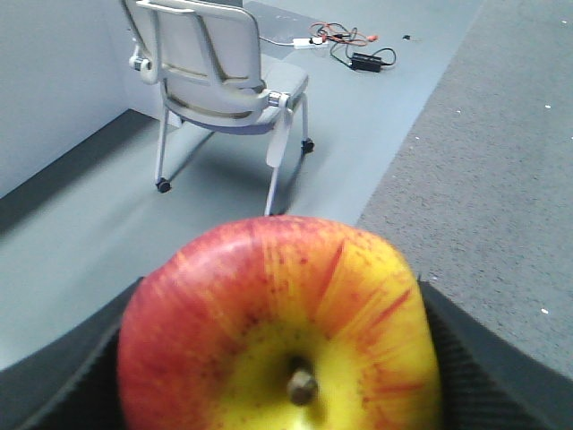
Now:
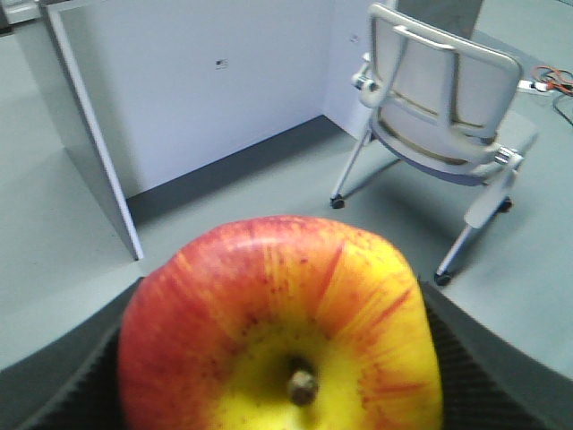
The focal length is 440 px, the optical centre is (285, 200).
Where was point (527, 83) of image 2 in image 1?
[306, 40]
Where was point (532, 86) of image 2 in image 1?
[310, 42]
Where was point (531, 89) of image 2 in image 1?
[310, 44]
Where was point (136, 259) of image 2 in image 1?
out of view
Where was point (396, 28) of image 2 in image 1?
[139, 2]
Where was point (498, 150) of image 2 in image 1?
[268, 95]
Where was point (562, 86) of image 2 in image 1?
[334, 36]
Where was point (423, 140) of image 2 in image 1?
[209, 102]
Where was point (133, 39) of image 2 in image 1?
out of view
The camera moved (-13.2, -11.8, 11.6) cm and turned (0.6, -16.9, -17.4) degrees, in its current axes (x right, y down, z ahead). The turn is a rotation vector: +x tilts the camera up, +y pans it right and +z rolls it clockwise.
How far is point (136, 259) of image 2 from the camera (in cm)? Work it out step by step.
In image 1: out of view, so can't triangulate
Depth ≈ 159.1 cm
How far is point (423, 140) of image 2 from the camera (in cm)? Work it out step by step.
In image 1: (209, 102)
Lens distortion: small
With the camera's turn undone = (209, 102) rotated by (-0.6, 16.9, 17.4) degrees = (370, 108)
Disparity in x = 370 − 423 = -53 px
Pixels from centre = 370 − 285 = 85 px
Depth = (focal length × move right − pixels from centre × move ahead) / disparity = (440 × (-13.2) − 85 × 11.6) / (-53) = (-5808 − 986) / (-53) = -6794 / (-53) = 128.2 cm
